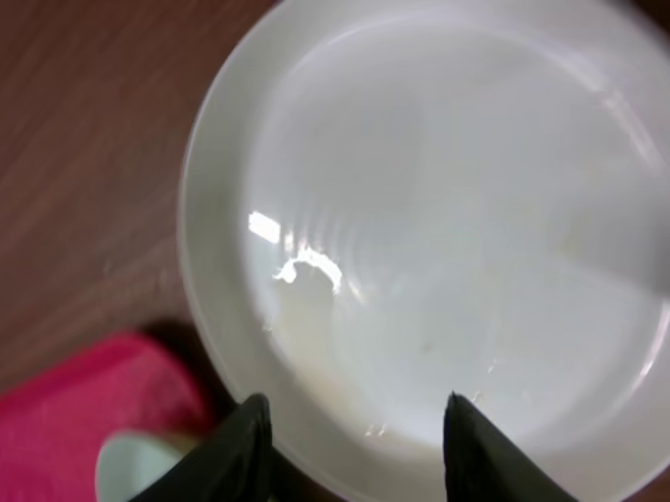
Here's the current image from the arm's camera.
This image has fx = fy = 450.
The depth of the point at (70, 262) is 275mm.
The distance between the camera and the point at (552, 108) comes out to 124mm.
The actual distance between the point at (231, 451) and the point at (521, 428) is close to 117mm.
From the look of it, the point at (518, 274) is 140mm from the camera.
